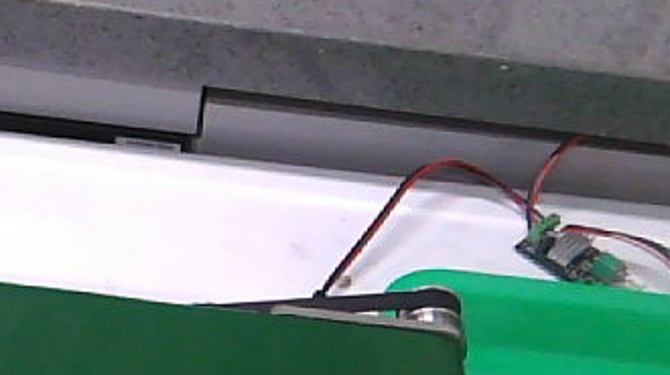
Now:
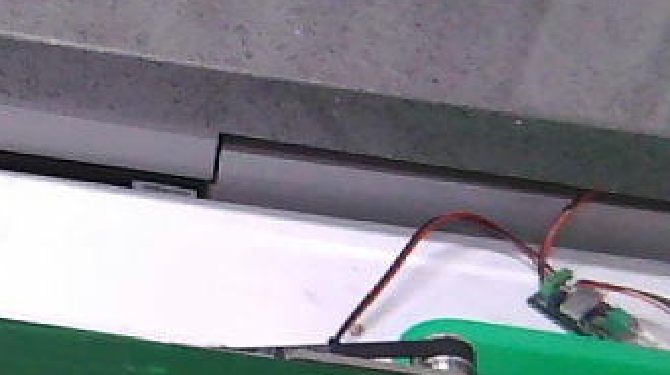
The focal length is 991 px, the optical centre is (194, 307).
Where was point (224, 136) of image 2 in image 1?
[207, 89]
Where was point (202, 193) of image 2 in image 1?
[186, 147]
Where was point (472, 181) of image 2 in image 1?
[459, 129]
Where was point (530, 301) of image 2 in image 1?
[518, 247]
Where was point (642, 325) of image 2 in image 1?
[630, 269]
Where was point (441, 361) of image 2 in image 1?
[426, 313]
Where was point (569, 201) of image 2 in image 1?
[557, 146]
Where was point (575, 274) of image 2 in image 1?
[563, 219]
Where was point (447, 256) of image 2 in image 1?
[434, 204]
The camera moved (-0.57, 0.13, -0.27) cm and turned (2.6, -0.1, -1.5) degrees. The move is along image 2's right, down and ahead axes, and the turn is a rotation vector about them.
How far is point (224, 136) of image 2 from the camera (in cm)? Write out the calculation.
Same point in image 1: (207, 89)
Lens distortion: small
Without the rotation = (207, 89) rotated by (-2.6, 0.1, 1.5) degrees = (214, 136)
Shift in x = 214 − 224 = -10 px
Pixels from centre = 214 − 194 = 20 px
Depth = (focal length × move right − pixels from centre × move ahead) / shift = (991 × (-0.57) − 20 × (-0.27)) / (-10) = (-564.87 − (-5.4)) / (-10) = -559.47 / (-10) = 55.9 cm
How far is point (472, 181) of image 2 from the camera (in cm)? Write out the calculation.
Same point in image 1: (459, 129)
Lens distortion: small
Without the rotation = (459, 129) rotated by (-2.6, 0.1, 1.5) degrees = (463, 182)
Shift in x = 463 − 472 = -9 px, too small to triangulate
Depth by eye ≈ 55.1 cm
